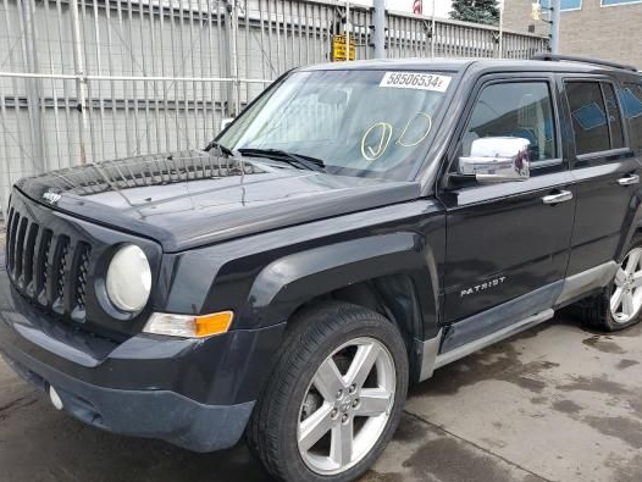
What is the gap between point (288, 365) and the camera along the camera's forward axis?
250cm

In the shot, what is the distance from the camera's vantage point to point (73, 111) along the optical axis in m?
8.25

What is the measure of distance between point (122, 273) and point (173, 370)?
1.33ft

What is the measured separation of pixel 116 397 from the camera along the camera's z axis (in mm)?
2311

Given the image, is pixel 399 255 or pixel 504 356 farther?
pixel 504 356

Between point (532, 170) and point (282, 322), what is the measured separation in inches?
76.6

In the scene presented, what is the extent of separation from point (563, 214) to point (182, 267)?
2450 mm

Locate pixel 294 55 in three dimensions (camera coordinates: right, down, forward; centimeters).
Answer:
(-41, -291, 1051)

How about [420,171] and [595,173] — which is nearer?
[420,171]

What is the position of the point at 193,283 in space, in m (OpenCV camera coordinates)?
(-0.43, 0.15, 2.28)

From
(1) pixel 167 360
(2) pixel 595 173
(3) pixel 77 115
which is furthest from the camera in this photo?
(3) pixel 77 115

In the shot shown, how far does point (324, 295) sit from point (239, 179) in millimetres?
701

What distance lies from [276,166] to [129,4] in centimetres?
618

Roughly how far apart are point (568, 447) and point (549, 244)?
1.15m

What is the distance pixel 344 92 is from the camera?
3.69 metres

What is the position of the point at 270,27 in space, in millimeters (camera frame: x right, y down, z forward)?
(-757, -3205, 10091)

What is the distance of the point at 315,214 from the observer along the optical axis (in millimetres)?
2642

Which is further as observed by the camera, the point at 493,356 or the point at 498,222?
the point at 493,356

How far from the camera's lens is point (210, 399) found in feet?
7.63

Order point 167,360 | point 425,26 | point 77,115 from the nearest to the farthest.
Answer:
point 167,360 < point 77,115 < point 425,26

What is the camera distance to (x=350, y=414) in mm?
2826

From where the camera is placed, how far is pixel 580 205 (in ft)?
13.0

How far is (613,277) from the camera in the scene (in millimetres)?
4588
